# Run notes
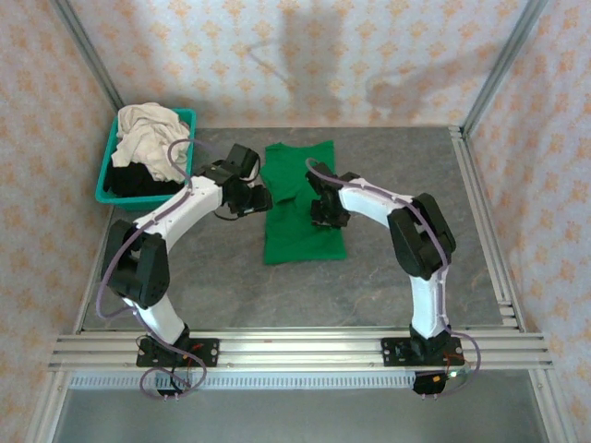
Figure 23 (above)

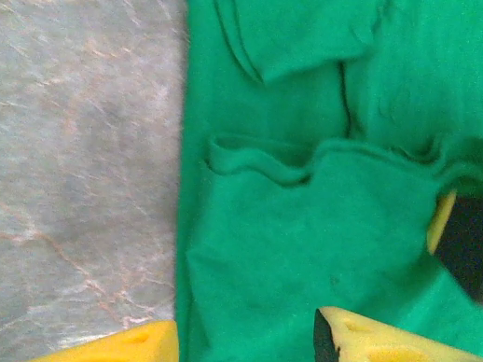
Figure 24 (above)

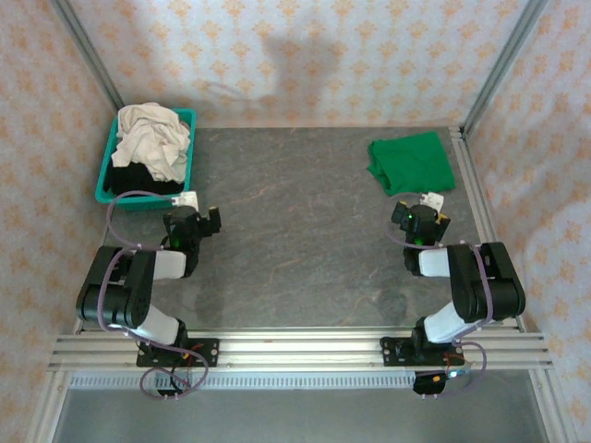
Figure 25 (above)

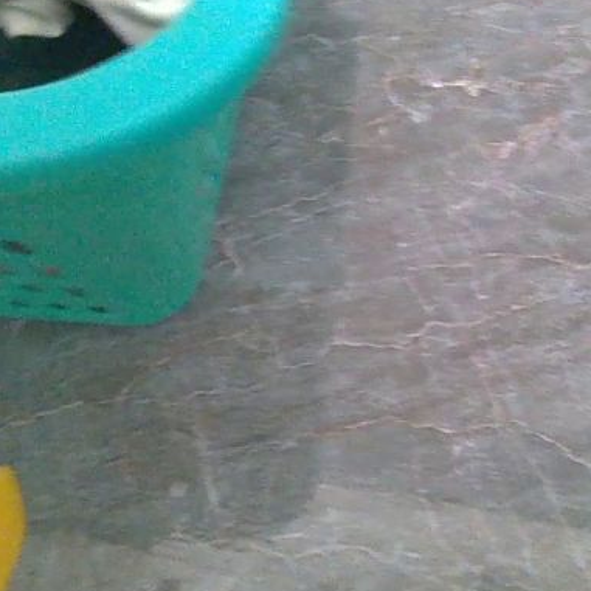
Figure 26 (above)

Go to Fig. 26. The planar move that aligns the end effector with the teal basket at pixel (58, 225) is 4 centimeters to the left and 3 centimeters up.
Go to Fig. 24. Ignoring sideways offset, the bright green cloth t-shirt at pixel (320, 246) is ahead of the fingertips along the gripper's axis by 9 centimeters.
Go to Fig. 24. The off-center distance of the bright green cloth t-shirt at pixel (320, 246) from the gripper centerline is 4 centimeters to the right.
